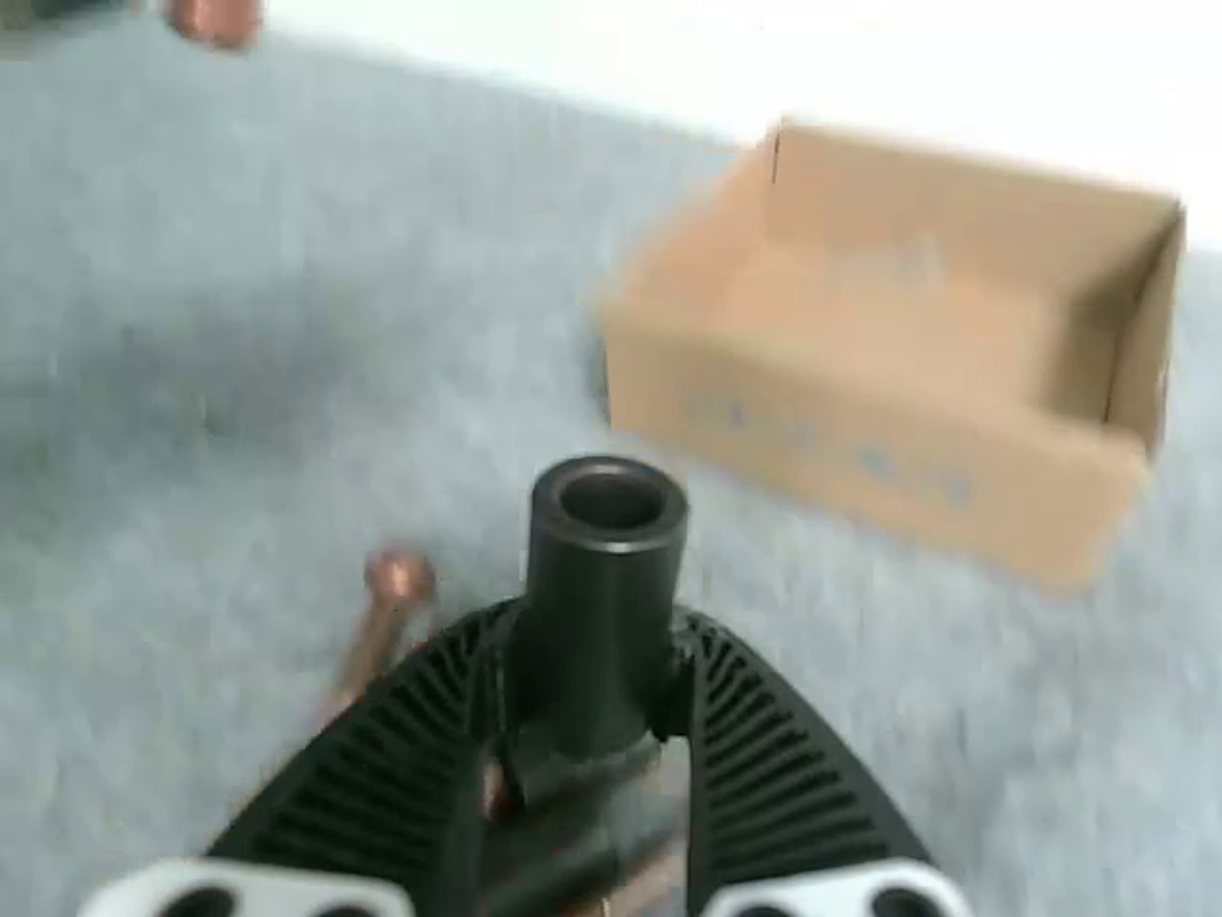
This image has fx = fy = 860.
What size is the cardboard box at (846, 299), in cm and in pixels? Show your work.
Physical size ≈ 15.4 cm
Opposite edges: (661, 235), (1162, 410)
Size in pixels = √((1162 - 661)² + (410 - 235)²) = 531 px
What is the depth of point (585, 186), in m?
0.420
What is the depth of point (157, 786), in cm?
20.6
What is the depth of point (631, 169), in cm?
43.3
